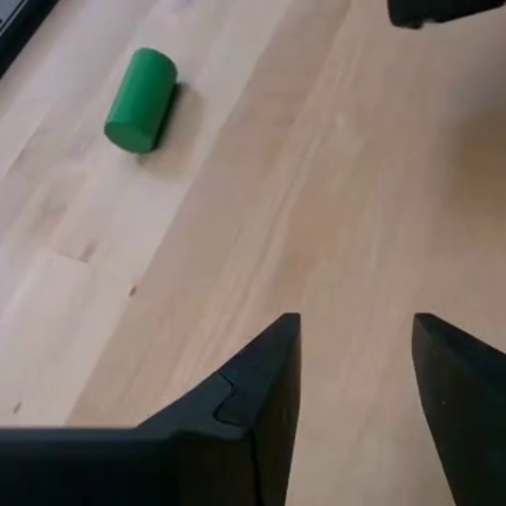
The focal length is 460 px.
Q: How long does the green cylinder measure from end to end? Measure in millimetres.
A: It's 67 millimeters long.
